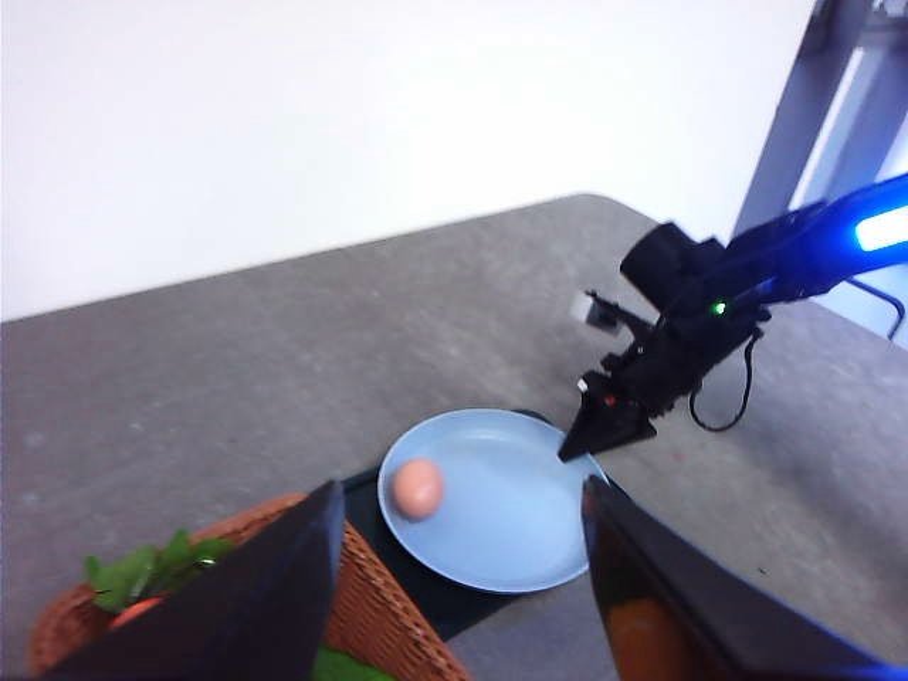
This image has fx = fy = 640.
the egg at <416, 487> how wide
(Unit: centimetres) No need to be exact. About 4 cm.
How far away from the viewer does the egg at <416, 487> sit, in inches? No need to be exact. That's 21 in.
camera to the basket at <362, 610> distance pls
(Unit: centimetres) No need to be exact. Close to 43 cm.
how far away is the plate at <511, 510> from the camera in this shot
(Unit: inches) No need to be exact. It's about 22 in away.
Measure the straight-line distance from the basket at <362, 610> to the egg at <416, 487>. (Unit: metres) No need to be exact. About 0.12 m, straight-line.
